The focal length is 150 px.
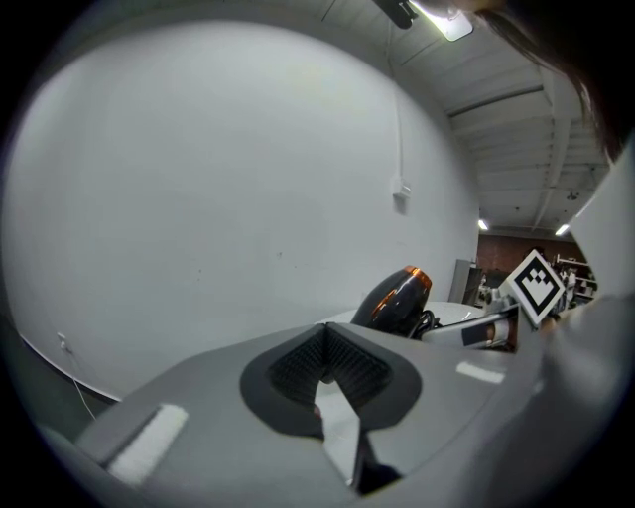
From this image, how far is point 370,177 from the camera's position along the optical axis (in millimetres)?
579

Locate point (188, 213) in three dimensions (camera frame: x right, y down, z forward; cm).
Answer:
(-37.3, -10.7, 33.8)

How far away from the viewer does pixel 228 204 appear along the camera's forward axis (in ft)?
1.260

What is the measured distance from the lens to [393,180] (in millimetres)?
636

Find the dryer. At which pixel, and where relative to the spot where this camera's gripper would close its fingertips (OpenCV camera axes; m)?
(397, 299), offset (0.098, 0.011, 0.074)

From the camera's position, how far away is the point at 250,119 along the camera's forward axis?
371 mm

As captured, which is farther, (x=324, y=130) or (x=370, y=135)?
(x=370, y=135)

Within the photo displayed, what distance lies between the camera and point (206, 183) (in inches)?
13.80

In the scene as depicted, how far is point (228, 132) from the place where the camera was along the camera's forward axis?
1.153 feet

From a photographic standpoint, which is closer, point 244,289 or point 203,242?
point 203,242

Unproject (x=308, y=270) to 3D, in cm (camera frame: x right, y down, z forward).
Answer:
(-3.8, 6.5, 50.4)

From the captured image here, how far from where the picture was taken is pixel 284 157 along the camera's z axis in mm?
433

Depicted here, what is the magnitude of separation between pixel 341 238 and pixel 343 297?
23.3cm

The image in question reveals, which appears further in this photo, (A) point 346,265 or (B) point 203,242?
(A) point 346,265

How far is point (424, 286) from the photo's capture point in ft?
0.636

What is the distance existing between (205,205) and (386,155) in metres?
0.766

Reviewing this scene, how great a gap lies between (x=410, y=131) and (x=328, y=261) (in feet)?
3.084

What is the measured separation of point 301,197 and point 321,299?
36.5 centimetres
